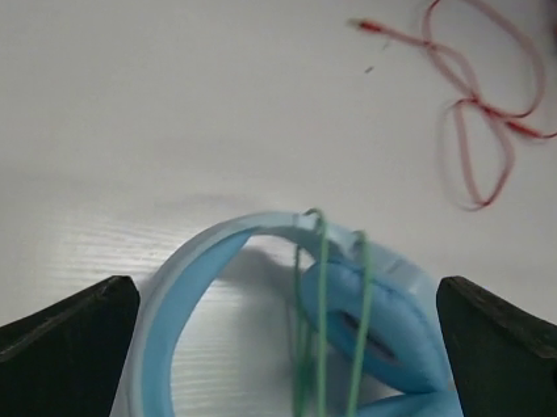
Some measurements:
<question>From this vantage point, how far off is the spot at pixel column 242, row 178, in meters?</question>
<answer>I'd say 0.36 meters.</answer>
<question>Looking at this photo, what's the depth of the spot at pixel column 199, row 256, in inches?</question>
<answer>Somewhere near 11 inches.</answer>
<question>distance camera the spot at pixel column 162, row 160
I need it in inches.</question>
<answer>Close to 13 inches.</answer>
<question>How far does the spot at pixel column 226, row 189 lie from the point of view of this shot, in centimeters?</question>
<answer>About 35 centimeters.</answer>
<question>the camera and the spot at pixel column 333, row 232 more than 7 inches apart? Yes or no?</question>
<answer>yes</answer>
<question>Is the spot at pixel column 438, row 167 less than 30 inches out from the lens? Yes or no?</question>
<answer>yes</answer>
